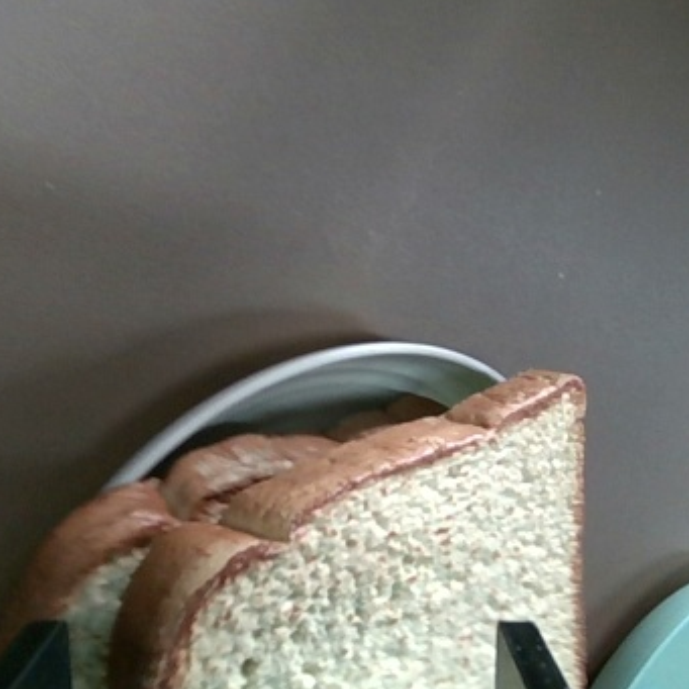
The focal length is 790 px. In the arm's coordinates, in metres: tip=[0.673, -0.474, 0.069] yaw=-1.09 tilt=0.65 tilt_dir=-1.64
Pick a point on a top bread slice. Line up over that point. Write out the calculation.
Top bread slice: pixel (368, 621)
Going straight down, the gripper lands at: (269, 622)
Gap right in the picture ≈ 0.027 m
Gap up in the picture ≈ -0.015 m
Picture right, in the arm's axes = (cos(yaw), sin(yaw)) = (cos(-1.09), sin(-1.09)) = (0.462, -0.887)
Picture up, in the arm's axes = (-sin(yaw), cos(yaw)) = (0.887, 0.462)
Move = gap right × picture right + gap up × picture up = 0.027 × (0.462, -0.887) + (-0.015) × (0.887, 0.462) = (-0.001, -0.031) m
Goal = tip + move = (0.673, -0.474) + (-0.001, -0.031) = (0.672, -0.505) m
Length of the move = √((-0.001)² + (-0.031)²) = 0.031 m
Lined up to begin with (within 0.02 m)? 0.031 ≥ 0.02, so no
